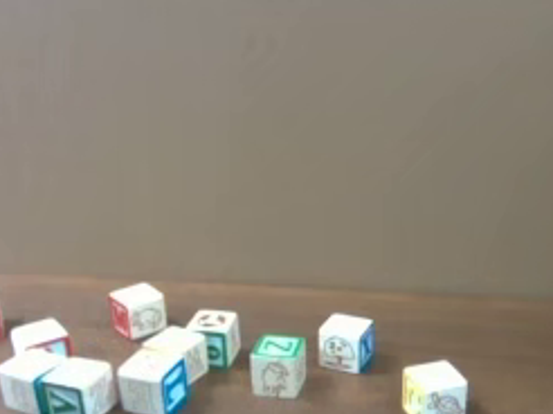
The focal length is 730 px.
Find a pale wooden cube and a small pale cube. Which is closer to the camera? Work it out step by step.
Pale wooden cube: at (138, 302), depth ~ 53.8 cm
Small pale cube: at (437, 388), depth ~ 44.2 cm
Depths: 44.2 < 53.8
Closer: small pale cube
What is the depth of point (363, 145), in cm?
58.7
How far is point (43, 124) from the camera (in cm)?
59.7
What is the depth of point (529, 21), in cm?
53.9
